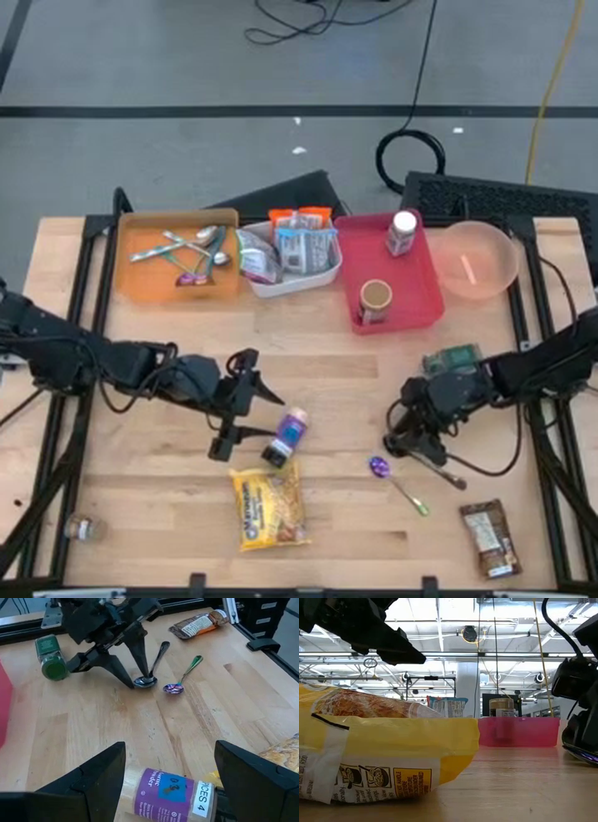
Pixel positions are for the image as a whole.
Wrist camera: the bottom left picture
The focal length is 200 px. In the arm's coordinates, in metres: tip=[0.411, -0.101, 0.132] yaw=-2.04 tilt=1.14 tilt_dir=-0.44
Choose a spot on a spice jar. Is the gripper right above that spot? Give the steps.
Spice jar: at (172, 794)
Going straight down, the gripper lands at: (169, 808)
Offset right in the image ≈ 0.004 m
Offset up in the image ≈ 0.011 m
Image right, in the arm's axes = (cos(yaw), sin(yaw)) = (cos(-2.04), sin(-2.04)) = (-0.452, -0.892)
Image up, in the arm's axes = (-sin(yaw), cos(yaw)) = (0.892, -0.452)
Move = offset right × image right + offset up × image up = 0.004 × (-0.452, -0.892) + 0.011 × (0.892, -0.452) = (0.008, -0.009) m
Target = tip + move = (0.411, -0.101) + (0.008, -0.009) = (0.419, -0.110) m
Length of the move = √(0.008² + (-0.009)²) = 0.012 m
Lined up (within 0.02 m)? 0.012 < 0.02, so yes
